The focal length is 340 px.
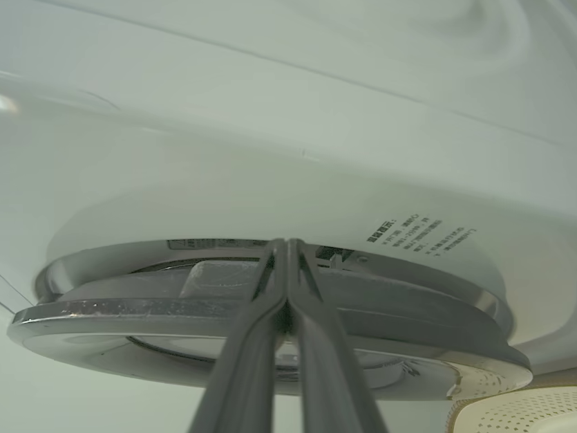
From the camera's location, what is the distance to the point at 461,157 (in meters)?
0.157

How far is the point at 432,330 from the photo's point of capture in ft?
0.537

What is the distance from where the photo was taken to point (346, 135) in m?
0.139

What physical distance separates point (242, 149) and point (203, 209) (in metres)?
0.042

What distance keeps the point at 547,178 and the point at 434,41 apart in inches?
3.76

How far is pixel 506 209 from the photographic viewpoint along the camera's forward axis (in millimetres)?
157

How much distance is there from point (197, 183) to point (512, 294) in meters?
0.204

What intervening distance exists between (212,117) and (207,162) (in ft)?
0.070

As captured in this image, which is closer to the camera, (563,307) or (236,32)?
(236,32)

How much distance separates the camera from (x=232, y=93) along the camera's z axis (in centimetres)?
12.9

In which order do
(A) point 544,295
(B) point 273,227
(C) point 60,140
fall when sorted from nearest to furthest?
(C) point 60,140 < (B) point 273,227 < (A) point 544,295

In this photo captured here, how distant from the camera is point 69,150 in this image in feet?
0.457

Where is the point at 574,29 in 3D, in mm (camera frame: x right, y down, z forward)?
(238, -155, 294)

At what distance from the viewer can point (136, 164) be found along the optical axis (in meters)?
0.144

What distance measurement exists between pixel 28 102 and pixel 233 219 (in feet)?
0.299

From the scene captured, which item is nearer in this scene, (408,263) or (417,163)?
(417,163)

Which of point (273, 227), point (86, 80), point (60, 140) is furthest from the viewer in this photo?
point (273, 227)

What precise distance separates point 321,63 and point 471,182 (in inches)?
3.25

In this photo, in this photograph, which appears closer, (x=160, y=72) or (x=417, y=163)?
(x=160, y=72)

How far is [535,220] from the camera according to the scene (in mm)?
162

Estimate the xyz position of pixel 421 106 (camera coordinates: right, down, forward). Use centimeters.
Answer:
(6.0, -5.0, 16.3)

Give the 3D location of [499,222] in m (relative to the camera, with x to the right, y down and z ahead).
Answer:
(0.098, 0.003, 0.163)

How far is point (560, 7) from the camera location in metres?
0.303
